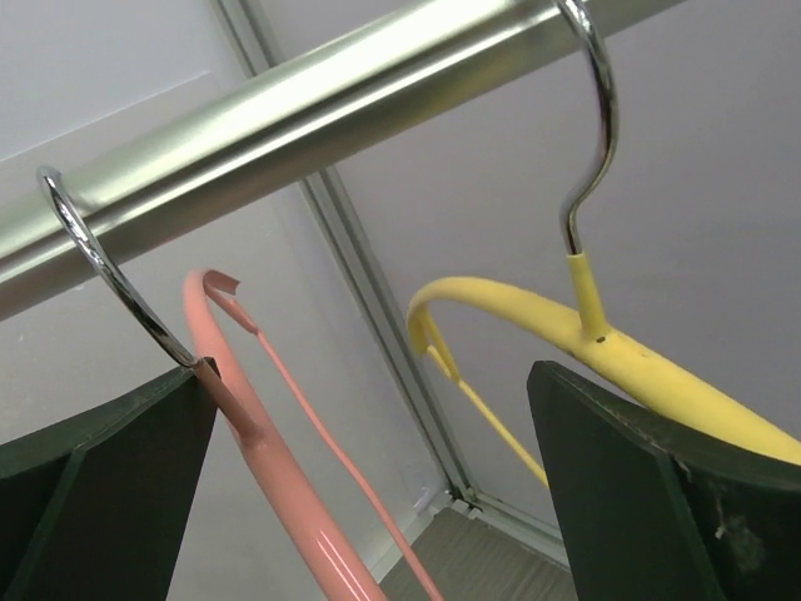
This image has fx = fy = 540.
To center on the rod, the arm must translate right.
